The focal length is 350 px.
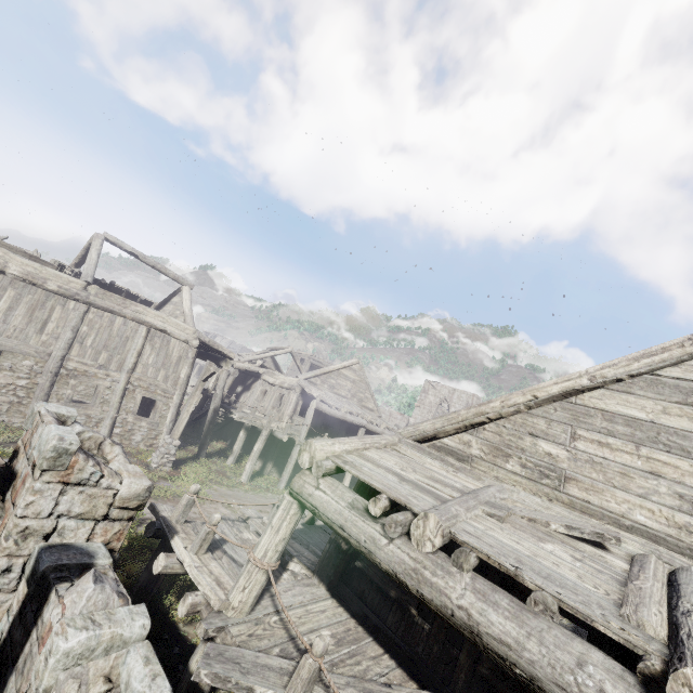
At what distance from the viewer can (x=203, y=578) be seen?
5.40 meters

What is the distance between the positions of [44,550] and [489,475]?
640 centimetres

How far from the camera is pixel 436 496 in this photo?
16.0 ft

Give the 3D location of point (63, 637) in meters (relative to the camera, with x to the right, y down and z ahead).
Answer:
(-2.53, 2.60, 3.10)

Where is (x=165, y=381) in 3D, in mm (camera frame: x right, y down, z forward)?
(-8457, 1641, 16156)

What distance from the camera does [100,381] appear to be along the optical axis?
14.3m

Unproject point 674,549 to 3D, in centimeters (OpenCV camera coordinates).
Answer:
(421, 261, 445)

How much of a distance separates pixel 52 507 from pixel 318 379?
19176 mm

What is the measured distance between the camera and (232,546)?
7078 millimetres

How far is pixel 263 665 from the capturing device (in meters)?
4.35

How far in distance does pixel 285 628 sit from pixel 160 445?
11.7 meters

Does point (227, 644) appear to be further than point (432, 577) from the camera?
Yes

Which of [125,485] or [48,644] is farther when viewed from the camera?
[125,485]

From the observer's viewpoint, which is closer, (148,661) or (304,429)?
(148,661)

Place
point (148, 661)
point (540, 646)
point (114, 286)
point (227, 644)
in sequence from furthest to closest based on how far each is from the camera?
point (114, 286), point (227, 644), point (148, 661), point (540, 646)

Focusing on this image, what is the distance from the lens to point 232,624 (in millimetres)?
4922

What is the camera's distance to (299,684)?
400 centimetres

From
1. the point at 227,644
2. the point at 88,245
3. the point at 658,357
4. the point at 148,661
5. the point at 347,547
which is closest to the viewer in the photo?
the point at 148,661

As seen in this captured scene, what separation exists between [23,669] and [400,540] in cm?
402

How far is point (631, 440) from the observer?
5.08 m

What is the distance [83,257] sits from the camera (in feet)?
61.1

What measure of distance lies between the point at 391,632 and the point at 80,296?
15.3 meters

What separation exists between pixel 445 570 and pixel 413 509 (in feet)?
2.41
